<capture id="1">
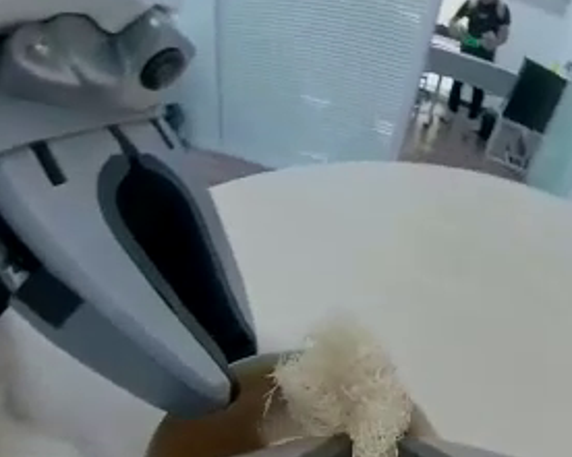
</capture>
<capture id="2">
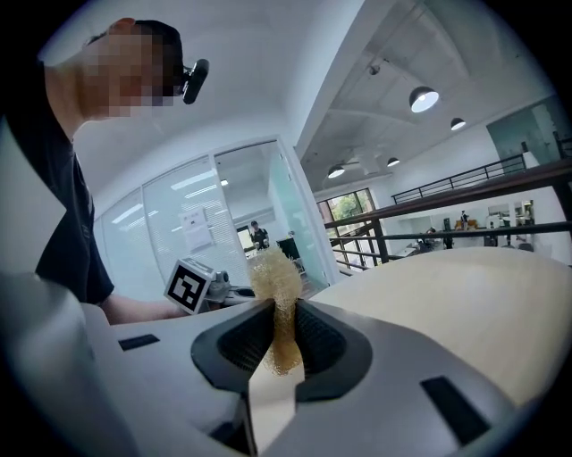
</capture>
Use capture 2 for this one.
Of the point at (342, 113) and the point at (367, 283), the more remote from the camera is the point at (342, 113).
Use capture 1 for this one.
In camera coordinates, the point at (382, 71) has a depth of 1.329 metres.
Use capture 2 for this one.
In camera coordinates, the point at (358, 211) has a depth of 5.439 metres.
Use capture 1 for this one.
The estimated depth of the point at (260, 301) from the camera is 0.224 metres.
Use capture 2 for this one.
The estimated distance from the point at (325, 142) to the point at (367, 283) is 4.390 metres.
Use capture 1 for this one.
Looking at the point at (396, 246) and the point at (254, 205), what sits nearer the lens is the point at (396, 246).
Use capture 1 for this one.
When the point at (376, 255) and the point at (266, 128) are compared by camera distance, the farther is the point at (266, 128).
